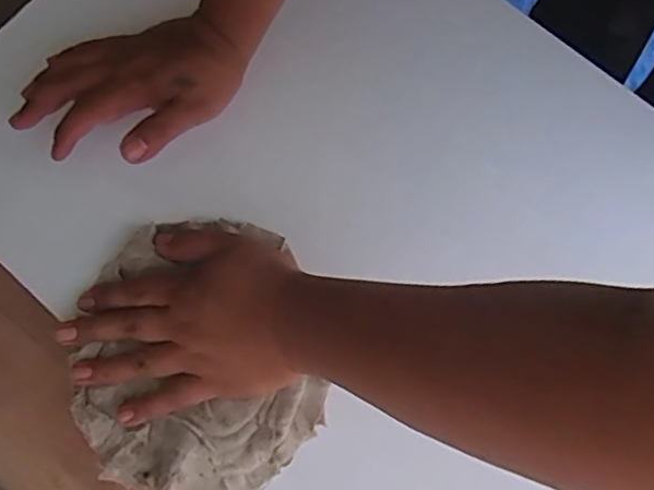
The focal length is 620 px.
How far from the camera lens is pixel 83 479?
468 mm

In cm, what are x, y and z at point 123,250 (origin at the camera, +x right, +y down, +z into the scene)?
(-14.8, 0.3, 45.3)

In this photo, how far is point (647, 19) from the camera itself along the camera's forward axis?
1.664 ft

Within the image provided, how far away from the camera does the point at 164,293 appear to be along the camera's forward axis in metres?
0.433

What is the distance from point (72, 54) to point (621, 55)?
44.6 cm

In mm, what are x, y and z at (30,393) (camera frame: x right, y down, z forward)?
(-218, 106, 467)

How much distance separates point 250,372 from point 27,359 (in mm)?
178

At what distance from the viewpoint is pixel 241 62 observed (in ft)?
1.454

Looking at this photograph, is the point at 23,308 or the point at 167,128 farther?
the point at 23,308

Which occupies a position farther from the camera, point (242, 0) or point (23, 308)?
point (23, 308)

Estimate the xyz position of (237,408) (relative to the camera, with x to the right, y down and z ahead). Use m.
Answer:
(-0.062, 0.109, 0.445)

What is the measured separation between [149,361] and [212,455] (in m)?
0.074

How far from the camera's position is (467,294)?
1.089ft

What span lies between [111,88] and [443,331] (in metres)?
0.271

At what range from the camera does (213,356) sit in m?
0.421

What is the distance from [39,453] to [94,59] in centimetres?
28.9

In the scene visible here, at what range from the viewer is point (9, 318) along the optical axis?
46.9 cm

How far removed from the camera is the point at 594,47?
524 mm

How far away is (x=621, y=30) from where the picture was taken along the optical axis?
51.4 centimetres

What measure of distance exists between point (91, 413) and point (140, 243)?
0.118 meters
